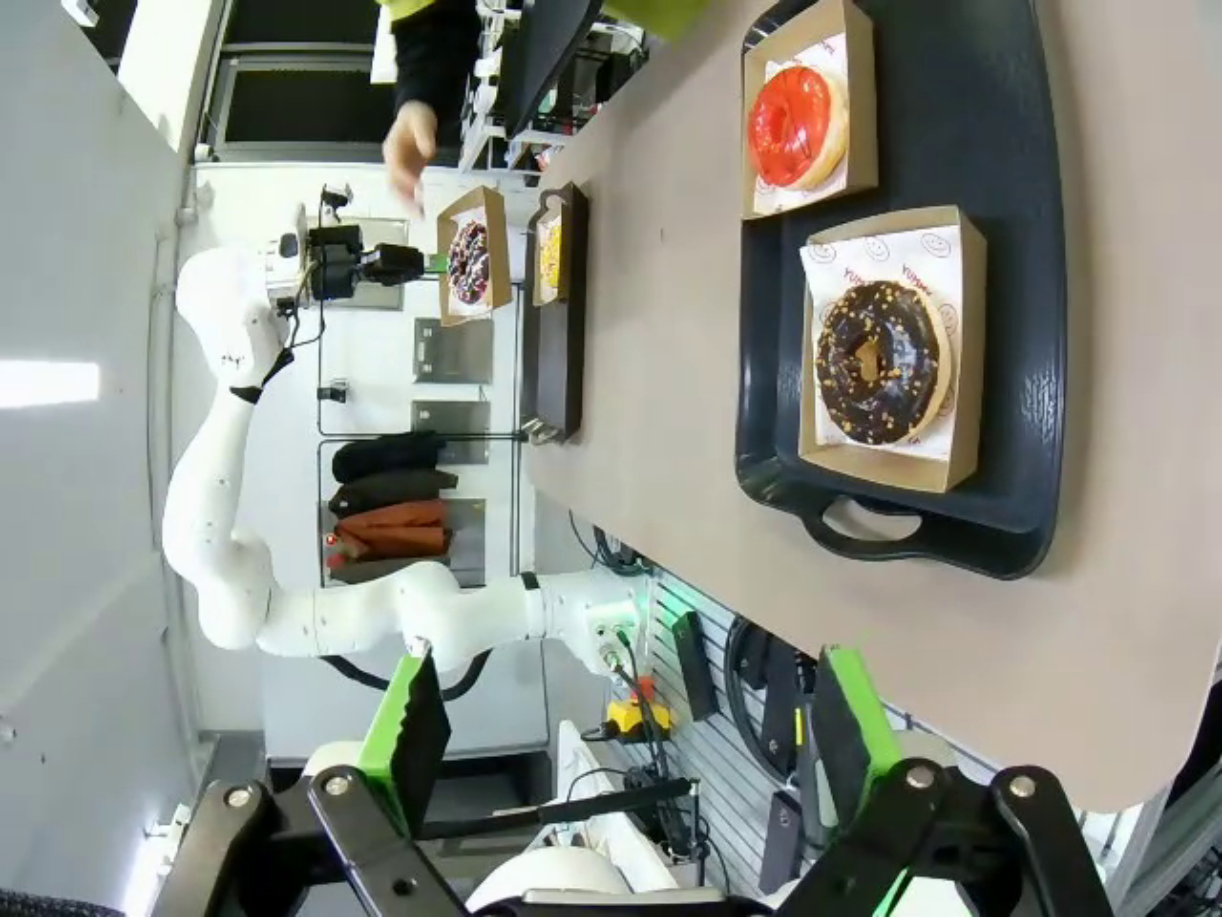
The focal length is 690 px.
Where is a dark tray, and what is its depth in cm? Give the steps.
Location: (541, 358)
Edge pixels: (550, 438), (557, 190)
Span in the image = sqrt((557 - 550)^2 + (438 - 190)^2) = 248 px
Real span ≈ 39.2 cm
Distance from the camera = focal length * real span / span in the image = 690 * 39.2 / 248 = 109.1 cm
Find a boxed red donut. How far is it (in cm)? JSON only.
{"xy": [892, 352], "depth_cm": 35.1}
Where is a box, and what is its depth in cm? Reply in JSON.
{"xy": [930, 266], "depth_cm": 33.2}
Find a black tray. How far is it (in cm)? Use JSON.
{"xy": [965, 106], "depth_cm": 31.7}
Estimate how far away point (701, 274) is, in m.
0.636
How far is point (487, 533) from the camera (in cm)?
470.0
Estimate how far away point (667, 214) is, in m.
0.703
